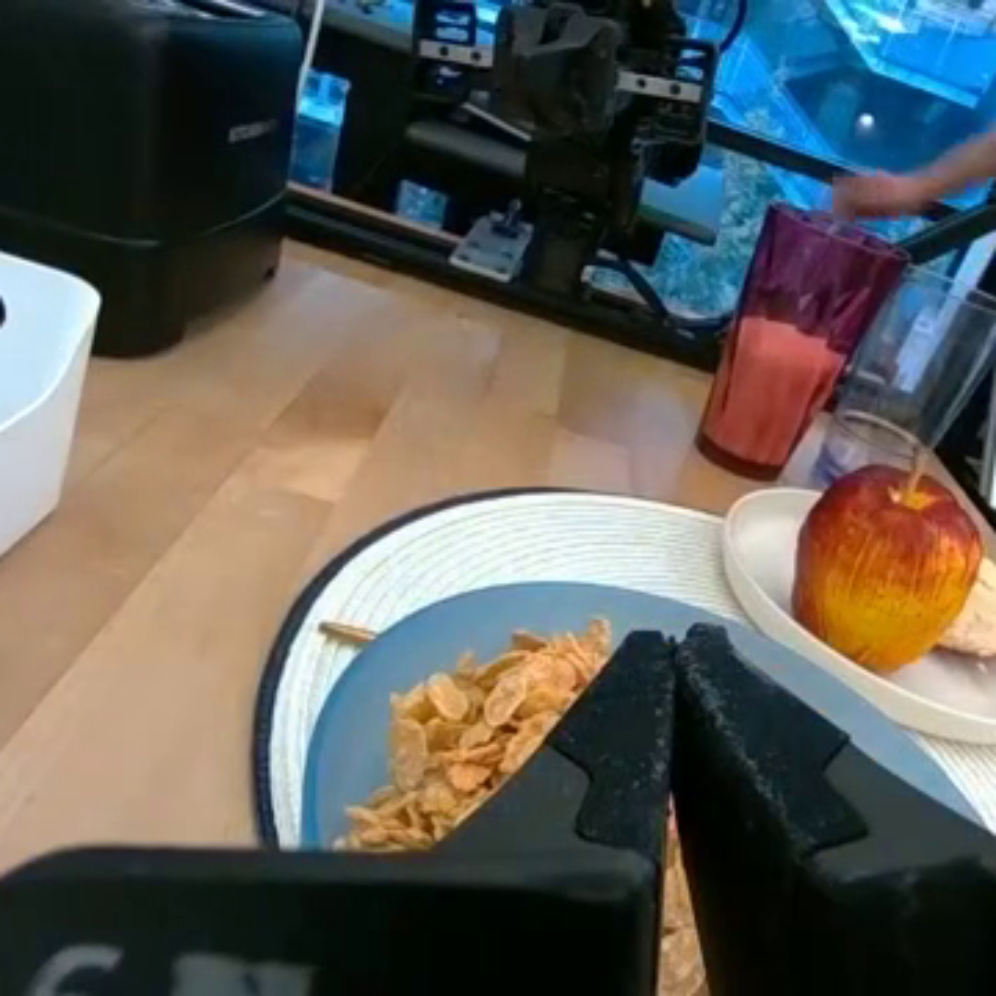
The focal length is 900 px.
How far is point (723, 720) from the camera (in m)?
0.08
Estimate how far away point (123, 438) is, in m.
0.41
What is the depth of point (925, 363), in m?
0.57
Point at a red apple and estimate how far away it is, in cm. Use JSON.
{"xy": [889, 551], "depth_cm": 37.5}
